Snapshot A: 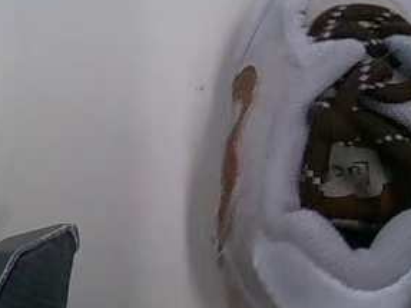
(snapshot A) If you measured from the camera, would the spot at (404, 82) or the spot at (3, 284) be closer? the spot at (3, 284)
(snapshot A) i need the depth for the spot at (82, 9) 0.225 metres
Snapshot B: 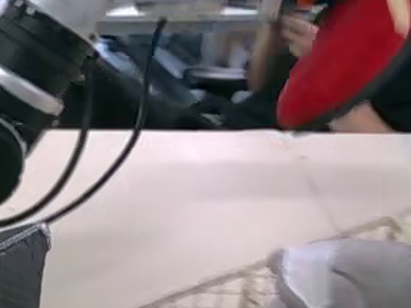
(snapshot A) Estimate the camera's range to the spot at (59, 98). 0.197 metres
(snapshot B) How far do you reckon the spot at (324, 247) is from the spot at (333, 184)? 0.496 metres
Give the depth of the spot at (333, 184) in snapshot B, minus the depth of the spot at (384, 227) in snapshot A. 0.579 metres
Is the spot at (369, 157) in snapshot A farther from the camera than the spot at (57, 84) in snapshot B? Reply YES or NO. NO
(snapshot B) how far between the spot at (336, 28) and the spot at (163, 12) 0.106 metres
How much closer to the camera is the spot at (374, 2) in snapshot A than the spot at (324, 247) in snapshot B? 0.064 metres
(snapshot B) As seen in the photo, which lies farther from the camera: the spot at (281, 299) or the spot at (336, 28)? the spot at (336, 28)
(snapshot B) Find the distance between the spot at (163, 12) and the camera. 0.360 metres
